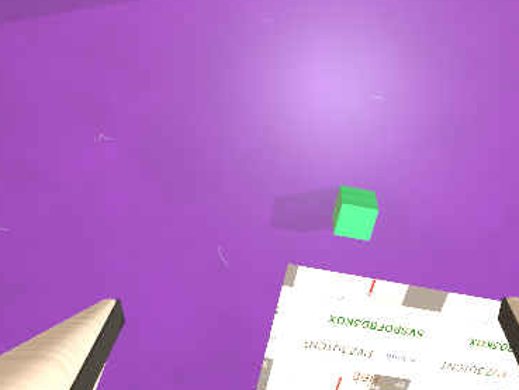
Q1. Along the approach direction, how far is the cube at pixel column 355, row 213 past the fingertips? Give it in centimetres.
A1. 10.4 centimetres

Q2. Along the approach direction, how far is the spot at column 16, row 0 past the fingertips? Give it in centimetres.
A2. 12.4 centimetres

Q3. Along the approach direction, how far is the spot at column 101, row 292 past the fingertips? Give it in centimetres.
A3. 12.1 centimetres

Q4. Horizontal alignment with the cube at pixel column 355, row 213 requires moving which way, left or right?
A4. right

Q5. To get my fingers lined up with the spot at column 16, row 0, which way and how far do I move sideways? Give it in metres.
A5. left by 0.126 metres

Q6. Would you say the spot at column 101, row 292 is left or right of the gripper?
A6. left

